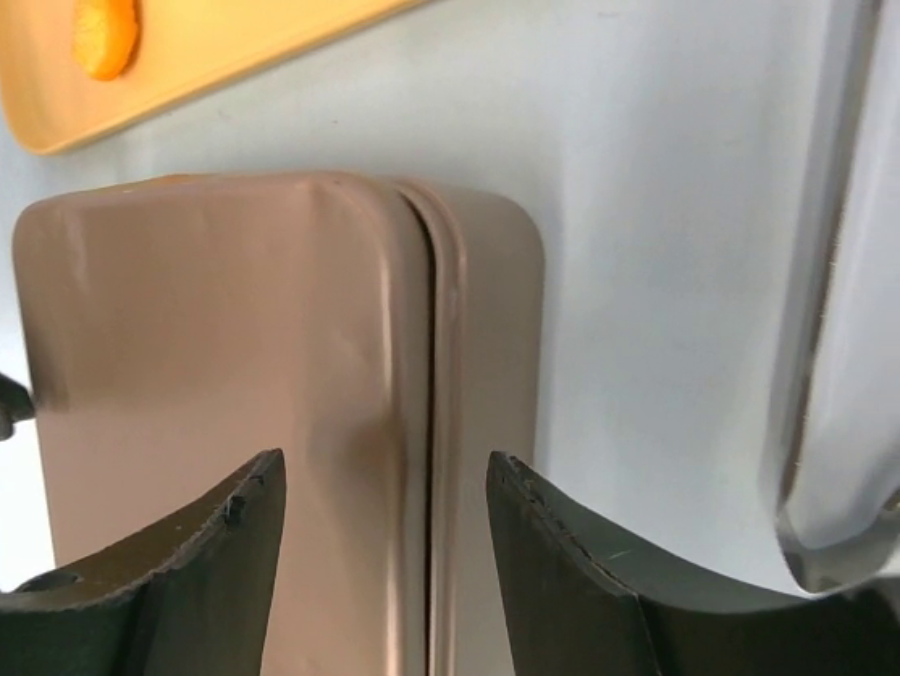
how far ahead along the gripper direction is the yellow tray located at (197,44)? Around 17.8 centimeters
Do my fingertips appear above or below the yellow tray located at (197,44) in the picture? Below
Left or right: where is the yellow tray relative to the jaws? Left
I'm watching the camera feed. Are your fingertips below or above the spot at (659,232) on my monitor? Below
